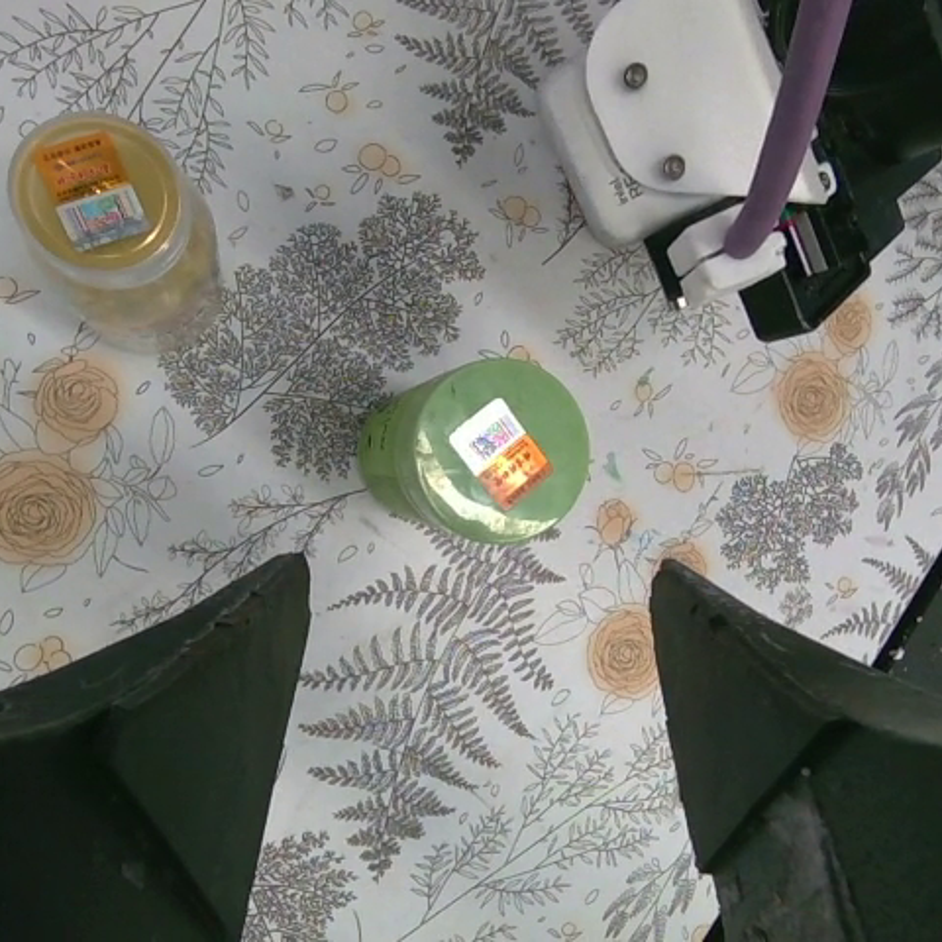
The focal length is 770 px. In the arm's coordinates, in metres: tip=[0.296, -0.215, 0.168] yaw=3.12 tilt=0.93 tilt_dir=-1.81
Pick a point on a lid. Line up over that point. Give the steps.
Lid: at (503, 430)
Where the gripper would land: (366, 538)
Gap right in the picture ≈ 0.020 m
Gap up in the picture ≈ 0.033 m
Picture right, in the arm's axes = (cos(yaw), sin(yaw)) = (cos(3.12), sin(3.12)) = (-1.000, 0.022)
Picture up, in the arm's axes = (-sin(yaw), cos(yaw)) = (-0.022, -1.000)
Move = gap right × picture right + gap up × picture up = 0.020 × (-1.000, 0.022) + 0.033 × (-0.022, -1.000) = (-0.021, -0.033) m
New position = tip + move = (0.296, -0.215) + (-0.021, -0.033) = (0.275, -0.248) m
Length of the move = √((-0.021)² + (-0.033)²) = 0.039 m
Lined up before moving (within 0.02 m)? 0.039 ≥ 0.02, so no
